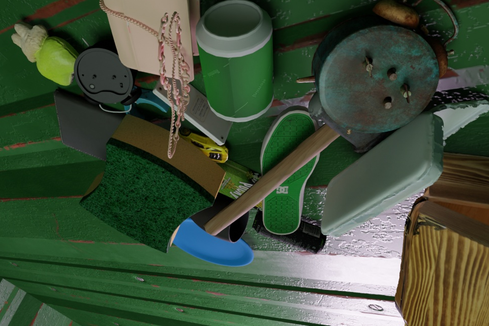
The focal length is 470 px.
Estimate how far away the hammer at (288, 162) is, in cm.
66.1
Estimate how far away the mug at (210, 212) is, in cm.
93.7
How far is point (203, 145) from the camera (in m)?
0.783
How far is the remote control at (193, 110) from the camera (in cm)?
69.8
